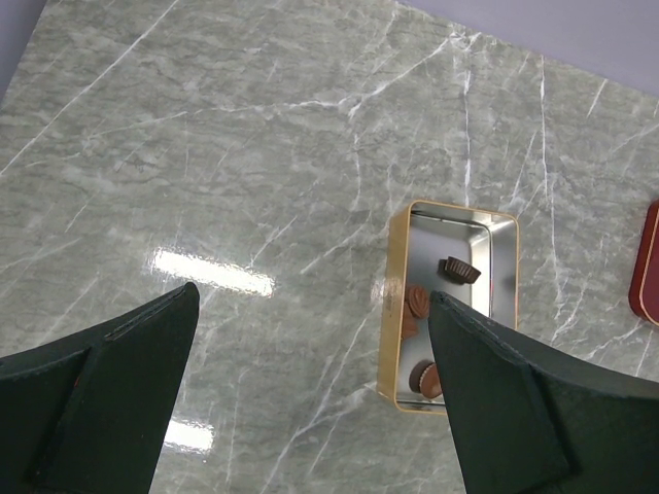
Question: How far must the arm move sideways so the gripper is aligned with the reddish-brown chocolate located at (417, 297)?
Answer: Right by 92 millimetres

